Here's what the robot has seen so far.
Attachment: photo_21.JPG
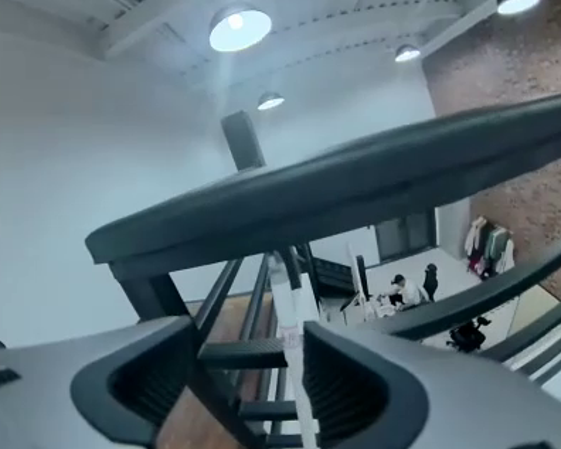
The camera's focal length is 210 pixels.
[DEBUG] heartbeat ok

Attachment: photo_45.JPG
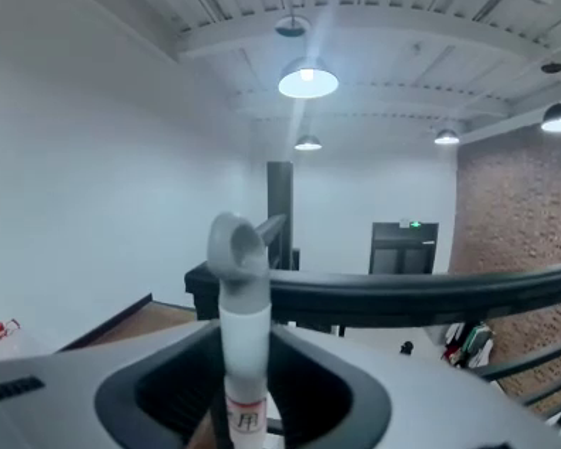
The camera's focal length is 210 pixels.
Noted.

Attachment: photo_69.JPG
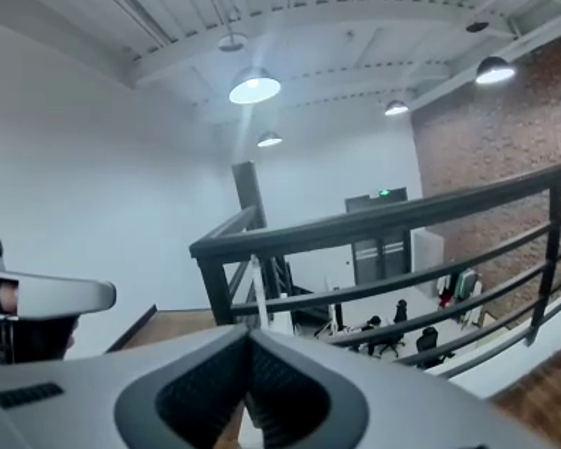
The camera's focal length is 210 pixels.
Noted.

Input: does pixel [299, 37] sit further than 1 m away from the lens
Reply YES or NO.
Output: YES
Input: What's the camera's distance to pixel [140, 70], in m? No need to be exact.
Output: 1.9 m
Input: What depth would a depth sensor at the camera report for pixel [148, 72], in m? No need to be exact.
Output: 2.0 m
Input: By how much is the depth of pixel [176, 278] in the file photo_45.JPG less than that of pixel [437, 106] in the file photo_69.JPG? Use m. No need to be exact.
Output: 2.1 m
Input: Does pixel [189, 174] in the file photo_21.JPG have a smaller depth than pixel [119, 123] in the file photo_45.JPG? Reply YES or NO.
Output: NO
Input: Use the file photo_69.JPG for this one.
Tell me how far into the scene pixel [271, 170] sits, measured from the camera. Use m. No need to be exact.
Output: 5.9 m
